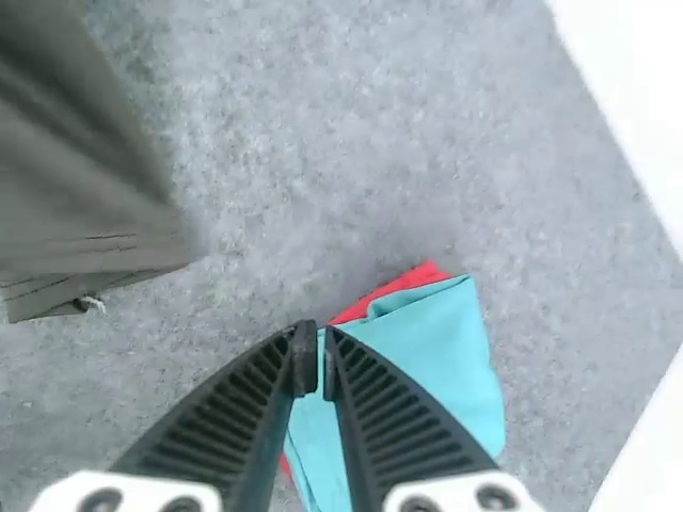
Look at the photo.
<question>Could you estimate how far point (303,264) is from the camera in cm?</question>
<answer>approximately 32.6 centimeters</answer>
<question>how far away is point (80,125) from the camera in this shot
In cm, please.</question>
<answer>approximately 25.3 centimeters</answer>
<question>Camera distance of point (286,21) in cm?</question>
<answer>approximately 30.6 centimeters</answer>
<question>i need the depth for point (482,217)
In cm, please.</question>
<answer>approximately 39.4 centimeters</answer>
<question>Can you see whether point (333,176) or point (541,46) is farther from the camera?</question>
<answer>point (541,46)</answer>
<question>what's the real distance point (386,25) to point (286,21)
In cm, please.</question>
<answer>approximately 7.5 centimeters</answer>
<question>how far point (482,217) from point (333,176)
In cm, please.</question>
<answer>approximately 13.8 centimeters</answer>
